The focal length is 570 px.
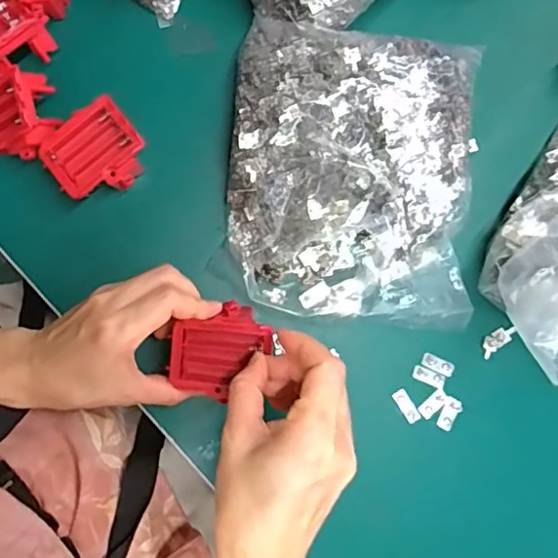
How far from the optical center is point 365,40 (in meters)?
0.408

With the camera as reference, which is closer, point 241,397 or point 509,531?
point 241,397

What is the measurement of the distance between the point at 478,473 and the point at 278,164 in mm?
274

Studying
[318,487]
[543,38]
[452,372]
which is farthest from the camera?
[543,38]

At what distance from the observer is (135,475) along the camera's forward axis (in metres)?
0.423

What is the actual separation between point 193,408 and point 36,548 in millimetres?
130

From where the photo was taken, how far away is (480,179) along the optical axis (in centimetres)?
46.7

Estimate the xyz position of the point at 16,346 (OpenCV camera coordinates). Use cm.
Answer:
(-17.4, 4.5, 36.3)

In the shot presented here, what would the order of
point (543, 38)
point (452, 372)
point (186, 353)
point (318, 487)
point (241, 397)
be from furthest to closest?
point (543, 38)
point (452, 372)
point (186, 353)
point (241, 397)
point (318, 487)

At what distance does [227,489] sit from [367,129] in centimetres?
25.5

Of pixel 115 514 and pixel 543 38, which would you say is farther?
pixel 543 38

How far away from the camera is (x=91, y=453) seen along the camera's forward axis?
15.74 inches

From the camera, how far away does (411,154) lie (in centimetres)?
41.9

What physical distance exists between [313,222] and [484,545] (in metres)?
0.263

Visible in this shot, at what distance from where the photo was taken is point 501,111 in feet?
1.574

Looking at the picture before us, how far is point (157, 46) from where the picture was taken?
432 mm

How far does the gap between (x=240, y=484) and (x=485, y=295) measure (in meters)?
0.231

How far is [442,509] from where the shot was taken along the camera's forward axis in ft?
1.523

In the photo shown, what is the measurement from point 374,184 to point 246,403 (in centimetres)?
18.7

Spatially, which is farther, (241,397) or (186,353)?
(186,353)

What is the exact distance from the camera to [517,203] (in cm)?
44.8

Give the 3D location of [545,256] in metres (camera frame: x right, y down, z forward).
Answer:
(0.166, -0.017, 0.382)

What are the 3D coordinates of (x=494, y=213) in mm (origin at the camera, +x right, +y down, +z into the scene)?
(164, -53, 459)
